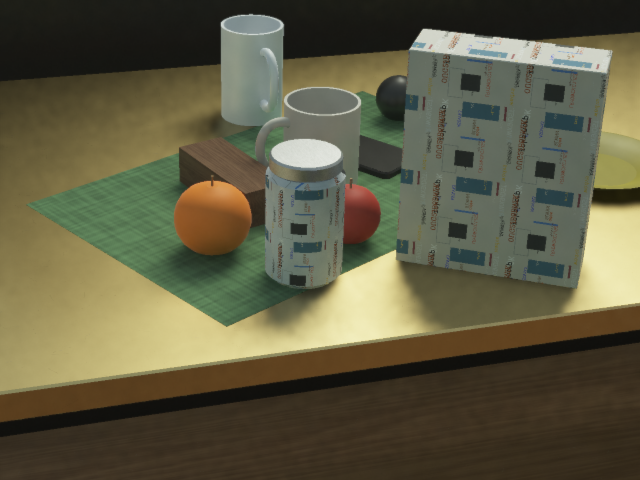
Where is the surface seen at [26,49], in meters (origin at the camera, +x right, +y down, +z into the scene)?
(-0.392, -0.255, 1.739)

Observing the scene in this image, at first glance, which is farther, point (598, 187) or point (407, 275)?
point (598, 187)

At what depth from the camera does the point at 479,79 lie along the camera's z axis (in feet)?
3.730

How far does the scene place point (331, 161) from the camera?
1.143 metres

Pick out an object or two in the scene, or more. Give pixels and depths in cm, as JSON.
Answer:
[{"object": "ball", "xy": [392, 97], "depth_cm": 151.3}, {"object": "mug", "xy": [251, 69], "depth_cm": 148.8}]

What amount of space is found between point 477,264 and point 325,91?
28.6cm

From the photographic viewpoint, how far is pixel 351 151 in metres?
1.354

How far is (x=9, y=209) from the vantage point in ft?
4.312

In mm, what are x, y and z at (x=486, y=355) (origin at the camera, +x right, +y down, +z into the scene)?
(283, 196, 2213)

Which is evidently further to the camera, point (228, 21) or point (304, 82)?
point (304, 82)

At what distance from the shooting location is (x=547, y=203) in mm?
1172

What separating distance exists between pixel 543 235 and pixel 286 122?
306 millimetres

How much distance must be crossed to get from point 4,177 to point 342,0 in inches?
25.46

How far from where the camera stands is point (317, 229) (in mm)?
1155

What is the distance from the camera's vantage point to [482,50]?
114.5 centimetres

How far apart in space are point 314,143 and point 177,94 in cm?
46.9

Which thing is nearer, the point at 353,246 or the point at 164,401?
the point at 353,246

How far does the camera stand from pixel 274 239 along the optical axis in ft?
3.842
